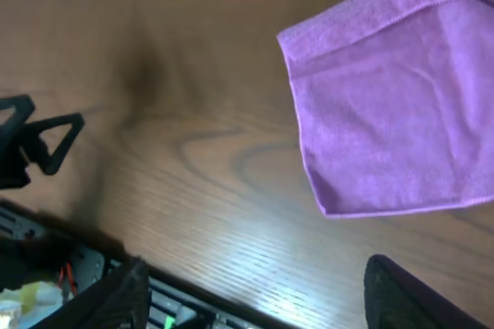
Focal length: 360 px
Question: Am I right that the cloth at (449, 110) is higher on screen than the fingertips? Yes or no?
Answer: yes

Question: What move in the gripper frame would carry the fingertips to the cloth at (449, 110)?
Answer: right: 0.191 m, down: 0.034 m and forward: 0.259 m

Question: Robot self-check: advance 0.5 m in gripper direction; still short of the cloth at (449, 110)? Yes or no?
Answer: no

